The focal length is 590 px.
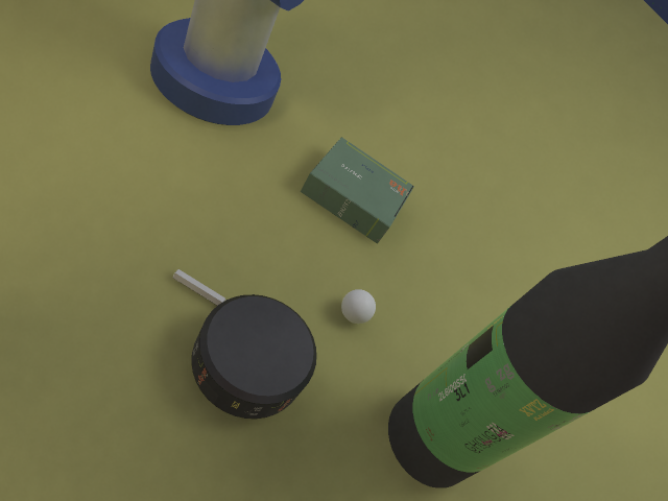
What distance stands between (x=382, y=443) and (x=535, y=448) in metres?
0.147

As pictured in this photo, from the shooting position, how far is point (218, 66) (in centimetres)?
54.8

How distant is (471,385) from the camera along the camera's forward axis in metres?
0.363

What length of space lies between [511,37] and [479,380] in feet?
2.595

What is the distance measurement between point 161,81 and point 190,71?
0.031m

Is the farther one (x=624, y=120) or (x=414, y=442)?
(x=624, y=120)

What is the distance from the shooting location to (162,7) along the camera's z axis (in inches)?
25.54

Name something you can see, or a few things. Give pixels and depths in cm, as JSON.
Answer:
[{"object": "bottle", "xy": [577, 339], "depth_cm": 29.9}, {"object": "box", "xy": [357, 189], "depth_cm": 55.7}, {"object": "ball", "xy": [358, 306], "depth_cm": 47.7}]

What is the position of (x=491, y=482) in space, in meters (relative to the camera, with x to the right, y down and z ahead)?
(0.124, 0.183, 0.458)

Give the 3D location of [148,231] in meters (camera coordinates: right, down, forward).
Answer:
(-0.148, -0.015, 0.471)

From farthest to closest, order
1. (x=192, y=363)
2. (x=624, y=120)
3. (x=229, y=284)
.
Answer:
(x=624, y=120) > (x=229, y=284) > (x=192, y=363)

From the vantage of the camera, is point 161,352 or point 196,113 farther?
point 196,113

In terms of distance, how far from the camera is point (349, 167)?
1.872 ft

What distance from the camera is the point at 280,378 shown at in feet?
1.314

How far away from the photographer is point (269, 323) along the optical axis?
0.423 metres

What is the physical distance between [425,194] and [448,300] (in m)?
0.136

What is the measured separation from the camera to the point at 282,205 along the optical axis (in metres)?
0.545

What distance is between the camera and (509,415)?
0.346m
